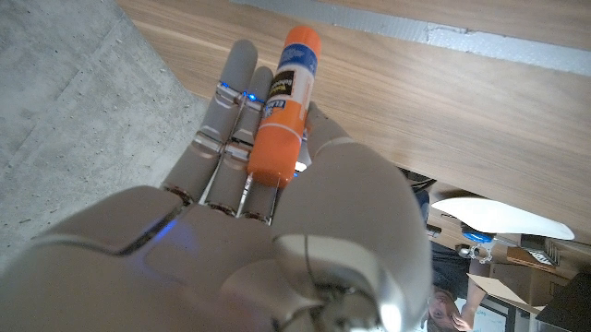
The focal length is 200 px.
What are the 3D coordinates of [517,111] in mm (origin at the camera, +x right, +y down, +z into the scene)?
(231, -57, 209)

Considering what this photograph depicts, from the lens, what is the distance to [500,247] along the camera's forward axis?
0.69 metres

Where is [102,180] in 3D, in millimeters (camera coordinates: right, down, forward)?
(-355, 16, 385)

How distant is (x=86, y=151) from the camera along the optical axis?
0.34 m

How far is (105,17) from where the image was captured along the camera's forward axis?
1.019 feet

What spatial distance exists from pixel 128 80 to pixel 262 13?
0.30 metres

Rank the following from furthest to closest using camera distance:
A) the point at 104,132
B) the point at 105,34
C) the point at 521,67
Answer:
the point at 104,132
the point at 105,34
the point at 521,67

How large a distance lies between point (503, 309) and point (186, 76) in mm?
2388

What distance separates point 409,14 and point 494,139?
191mm

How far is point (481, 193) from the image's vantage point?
36.6 cm

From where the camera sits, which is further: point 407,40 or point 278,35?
point 278,35

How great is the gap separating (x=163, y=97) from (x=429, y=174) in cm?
56.5

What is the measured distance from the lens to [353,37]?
0.21 meters

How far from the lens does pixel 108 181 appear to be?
1.293 ft

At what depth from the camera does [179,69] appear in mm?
415

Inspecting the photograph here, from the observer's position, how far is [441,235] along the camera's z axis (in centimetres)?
88.6

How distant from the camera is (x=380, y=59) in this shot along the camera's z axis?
8.65 inches

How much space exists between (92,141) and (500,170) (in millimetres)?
645

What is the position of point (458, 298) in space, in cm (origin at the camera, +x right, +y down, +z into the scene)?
(100.7, 71.1, 123.4)

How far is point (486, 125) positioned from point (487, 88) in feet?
0.20

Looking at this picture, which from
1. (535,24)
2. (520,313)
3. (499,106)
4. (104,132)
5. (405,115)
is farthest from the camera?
(520,313)

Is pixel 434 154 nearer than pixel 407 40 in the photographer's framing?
No

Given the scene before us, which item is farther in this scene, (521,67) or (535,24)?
(521,67)
